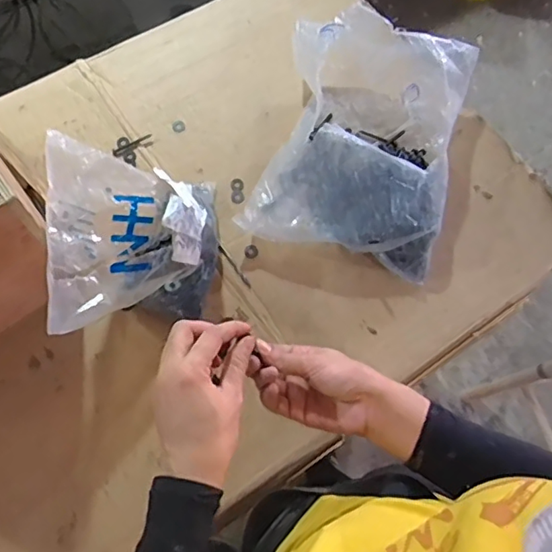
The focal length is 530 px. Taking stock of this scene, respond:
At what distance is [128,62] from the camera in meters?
0.820

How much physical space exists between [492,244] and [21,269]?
1.934 ft

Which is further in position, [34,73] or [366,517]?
[34,73]

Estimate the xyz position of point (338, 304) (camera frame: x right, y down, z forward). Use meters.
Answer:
(0.080, 0.035, 0.697)

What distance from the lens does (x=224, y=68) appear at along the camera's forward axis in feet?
2.700

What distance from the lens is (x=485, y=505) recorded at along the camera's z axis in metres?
0.297

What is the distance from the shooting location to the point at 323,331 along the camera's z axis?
69.1cm

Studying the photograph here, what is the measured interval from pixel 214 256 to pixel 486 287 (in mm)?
354

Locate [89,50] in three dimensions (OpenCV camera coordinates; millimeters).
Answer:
(-634, -765, 1720)

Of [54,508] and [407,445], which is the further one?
[54,508]

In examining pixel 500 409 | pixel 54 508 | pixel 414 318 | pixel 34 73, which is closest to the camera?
pixel 54 508

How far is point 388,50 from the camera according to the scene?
2.338 feet

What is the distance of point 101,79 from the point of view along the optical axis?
31.72 inches

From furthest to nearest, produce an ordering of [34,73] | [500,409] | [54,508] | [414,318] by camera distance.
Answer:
1. [34,73]
2. [500,409]
3. [414,318]
4. [54,508]

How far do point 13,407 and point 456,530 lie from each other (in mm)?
537

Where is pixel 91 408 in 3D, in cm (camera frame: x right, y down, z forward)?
(-21.9, 15.5, 65.0)

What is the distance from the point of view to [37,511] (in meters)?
0.614

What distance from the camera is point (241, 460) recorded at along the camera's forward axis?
2.124 ft

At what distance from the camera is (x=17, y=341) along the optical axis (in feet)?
2.209

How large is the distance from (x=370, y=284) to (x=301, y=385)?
224 mm

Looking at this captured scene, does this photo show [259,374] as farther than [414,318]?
No

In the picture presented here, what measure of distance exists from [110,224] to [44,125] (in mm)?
294

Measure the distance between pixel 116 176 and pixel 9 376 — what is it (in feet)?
0.918
